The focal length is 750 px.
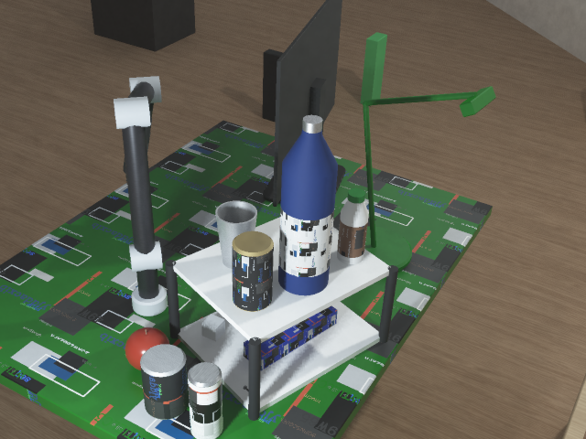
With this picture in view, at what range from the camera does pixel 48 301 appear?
1.50m

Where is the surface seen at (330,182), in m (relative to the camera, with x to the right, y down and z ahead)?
(0.058, -0.058, 1.165)

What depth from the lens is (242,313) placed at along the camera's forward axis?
1.24 meters

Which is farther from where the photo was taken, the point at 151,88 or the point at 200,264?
the point at 151,88

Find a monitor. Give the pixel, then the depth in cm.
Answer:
[305,86], 168.5 cm

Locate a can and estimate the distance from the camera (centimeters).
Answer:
(205, 401), 117.5 centimeters

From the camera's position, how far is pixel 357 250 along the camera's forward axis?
4.390 feet

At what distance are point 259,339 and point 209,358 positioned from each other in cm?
22.3

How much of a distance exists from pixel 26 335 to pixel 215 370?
0.45 metres

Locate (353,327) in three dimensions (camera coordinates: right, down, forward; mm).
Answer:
(118, 210, 1455)

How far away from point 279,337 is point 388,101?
1.649ft

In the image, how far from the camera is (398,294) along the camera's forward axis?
1.56 metres

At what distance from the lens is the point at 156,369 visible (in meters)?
1.21

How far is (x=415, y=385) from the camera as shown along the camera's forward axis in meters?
2.17

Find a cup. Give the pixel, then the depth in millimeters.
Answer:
(233,230), 1271 millimeters

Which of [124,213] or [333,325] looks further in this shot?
[124,213]

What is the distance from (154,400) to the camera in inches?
48.78

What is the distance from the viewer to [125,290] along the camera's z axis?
5.052ft

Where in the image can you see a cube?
[213,327]

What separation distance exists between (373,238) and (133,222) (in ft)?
1.78
